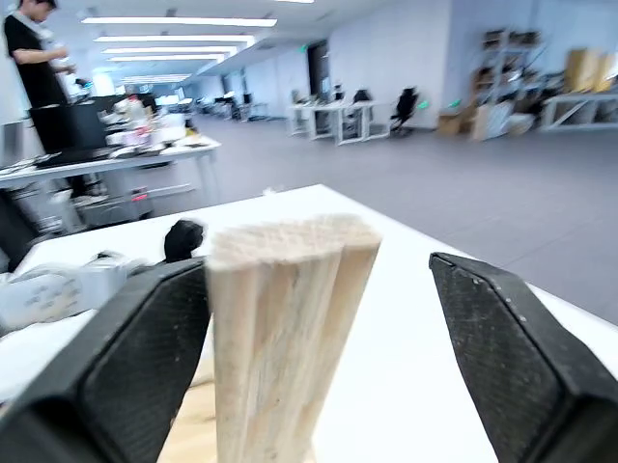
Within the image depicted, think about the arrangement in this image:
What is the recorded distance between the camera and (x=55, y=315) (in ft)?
0.883

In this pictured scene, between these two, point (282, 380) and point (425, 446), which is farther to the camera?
point (425, 446)

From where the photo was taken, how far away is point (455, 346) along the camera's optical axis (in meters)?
0.088

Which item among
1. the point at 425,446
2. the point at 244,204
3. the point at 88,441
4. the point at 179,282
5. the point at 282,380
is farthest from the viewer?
the point at 244,204

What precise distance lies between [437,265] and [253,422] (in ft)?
0.268

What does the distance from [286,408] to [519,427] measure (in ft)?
0.233

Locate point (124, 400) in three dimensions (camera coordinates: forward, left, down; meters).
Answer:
(0.052, 0.035, 0.028)

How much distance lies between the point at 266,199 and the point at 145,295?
2.783 ft

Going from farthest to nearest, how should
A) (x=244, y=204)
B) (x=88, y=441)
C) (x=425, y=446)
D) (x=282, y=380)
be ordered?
(x=244, y=204), (x=425, y=446), (x=282, y=380), (x=88, y=441)

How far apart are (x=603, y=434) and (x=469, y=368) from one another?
0.032m

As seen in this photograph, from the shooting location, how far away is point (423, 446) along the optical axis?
0.795ft

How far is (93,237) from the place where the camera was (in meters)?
0.731

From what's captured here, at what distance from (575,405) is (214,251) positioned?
79 millimetres

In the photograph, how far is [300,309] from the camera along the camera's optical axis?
8.3cm

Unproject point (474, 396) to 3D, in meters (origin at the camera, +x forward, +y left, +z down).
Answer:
(0.077, -0.040, 0.039)

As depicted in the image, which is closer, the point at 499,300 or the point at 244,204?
the point at 499,300

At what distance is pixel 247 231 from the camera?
8.4 cm

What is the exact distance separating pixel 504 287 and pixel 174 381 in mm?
81

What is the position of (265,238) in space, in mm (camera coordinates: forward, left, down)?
(82, 16, -2)

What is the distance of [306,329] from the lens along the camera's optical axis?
0.087 meters

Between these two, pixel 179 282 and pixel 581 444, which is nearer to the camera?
pixel 581 444

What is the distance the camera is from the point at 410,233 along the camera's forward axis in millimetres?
593

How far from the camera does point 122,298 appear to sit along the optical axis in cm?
6.3
